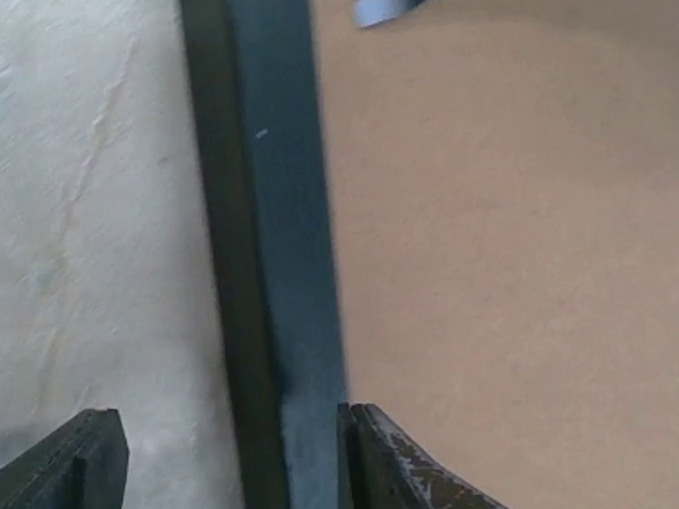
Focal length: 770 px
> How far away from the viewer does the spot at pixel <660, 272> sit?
0.235 m from the camera.
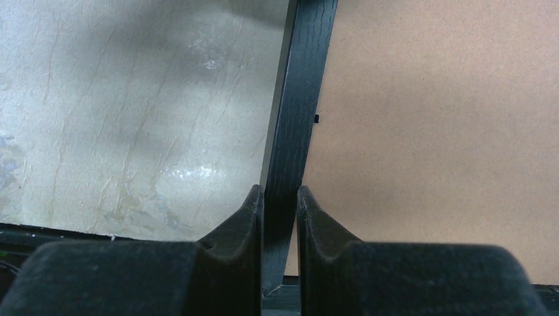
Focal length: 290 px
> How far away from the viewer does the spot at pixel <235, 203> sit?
0.217 m from the camera.
